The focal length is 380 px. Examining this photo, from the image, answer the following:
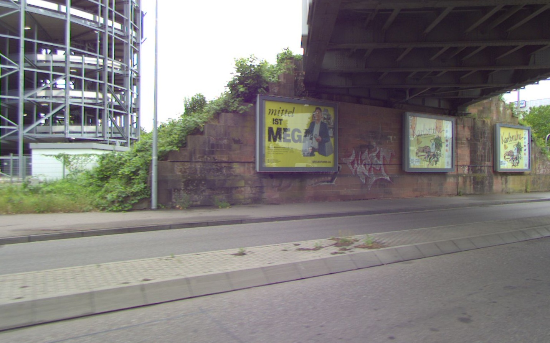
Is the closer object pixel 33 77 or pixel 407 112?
pixel 407 112

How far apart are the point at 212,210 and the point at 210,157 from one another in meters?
2.06

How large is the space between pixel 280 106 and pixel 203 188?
4.31m

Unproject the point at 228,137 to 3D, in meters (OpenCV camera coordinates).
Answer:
(-1.72, -1.21, 13.74)

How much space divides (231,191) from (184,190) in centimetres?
180

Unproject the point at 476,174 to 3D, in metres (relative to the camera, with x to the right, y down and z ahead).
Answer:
(11.68, 0.18, 22.42)

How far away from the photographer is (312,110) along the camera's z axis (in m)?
15.5

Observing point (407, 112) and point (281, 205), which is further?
point (407, 112)

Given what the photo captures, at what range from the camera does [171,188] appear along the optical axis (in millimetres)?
12496

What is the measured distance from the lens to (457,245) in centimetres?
695

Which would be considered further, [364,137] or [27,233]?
[364,137]

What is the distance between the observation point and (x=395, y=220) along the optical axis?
36.0ft

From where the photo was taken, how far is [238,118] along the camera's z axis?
45.8 ft

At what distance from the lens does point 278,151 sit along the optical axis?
14.7 meters

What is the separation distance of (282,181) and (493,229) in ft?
26.4

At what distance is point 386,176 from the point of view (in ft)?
59.9

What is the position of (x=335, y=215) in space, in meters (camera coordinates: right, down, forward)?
(1.94, 1.37, 12.42)

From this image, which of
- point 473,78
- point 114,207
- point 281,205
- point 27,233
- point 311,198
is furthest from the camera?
point 473,78

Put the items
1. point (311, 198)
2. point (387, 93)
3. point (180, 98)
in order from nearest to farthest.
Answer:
point (180, 98) < point (311, 198) < point (387, 93)

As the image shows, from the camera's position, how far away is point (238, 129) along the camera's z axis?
13987 millimetres

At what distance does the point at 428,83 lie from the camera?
1699 cm

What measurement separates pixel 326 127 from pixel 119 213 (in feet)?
29.2

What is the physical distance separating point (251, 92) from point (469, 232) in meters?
8.98
